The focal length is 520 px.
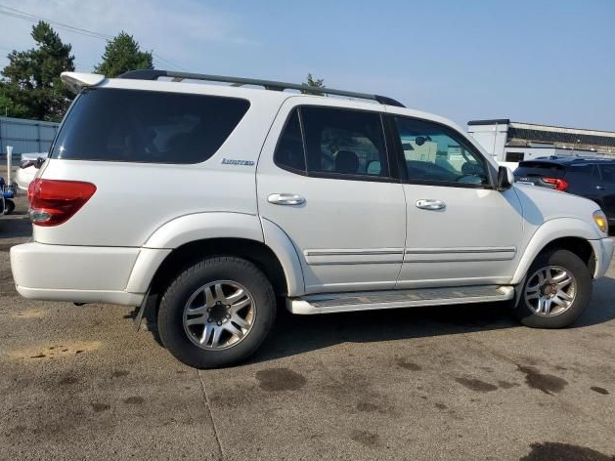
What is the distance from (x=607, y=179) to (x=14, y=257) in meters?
11.4

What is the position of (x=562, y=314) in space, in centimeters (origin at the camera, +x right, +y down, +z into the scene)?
(241, 80, 489)

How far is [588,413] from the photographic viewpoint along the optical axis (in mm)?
3328

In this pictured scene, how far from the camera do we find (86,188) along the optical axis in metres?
3.21

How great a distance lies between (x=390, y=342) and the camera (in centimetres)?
442

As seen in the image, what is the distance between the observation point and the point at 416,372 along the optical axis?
3816mm

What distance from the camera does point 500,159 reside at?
29786 mm

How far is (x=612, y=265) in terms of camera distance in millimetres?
8128

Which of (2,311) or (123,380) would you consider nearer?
(123,380)

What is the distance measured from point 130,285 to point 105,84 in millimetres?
1351

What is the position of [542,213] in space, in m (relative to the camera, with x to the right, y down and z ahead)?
(2.12, -0.15, 4.67)

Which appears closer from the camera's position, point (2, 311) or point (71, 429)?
point (71, 429)

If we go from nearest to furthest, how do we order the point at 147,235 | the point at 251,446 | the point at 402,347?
the point at 251,446 → the point at 147,235 → the point at 402,347

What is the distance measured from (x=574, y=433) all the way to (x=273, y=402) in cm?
181

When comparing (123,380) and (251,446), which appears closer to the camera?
(251,446)

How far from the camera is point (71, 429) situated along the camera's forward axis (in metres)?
2.85

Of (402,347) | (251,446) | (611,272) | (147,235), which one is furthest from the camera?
(611,272)

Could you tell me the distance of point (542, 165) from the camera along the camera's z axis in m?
11.2

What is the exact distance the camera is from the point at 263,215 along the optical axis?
3.59 meters

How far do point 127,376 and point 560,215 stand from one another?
3.93 m

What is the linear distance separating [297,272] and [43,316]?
2447mm

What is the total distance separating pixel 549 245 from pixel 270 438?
10.9ft

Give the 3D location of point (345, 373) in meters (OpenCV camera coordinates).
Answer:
(0.28, 1.03, 3.74)
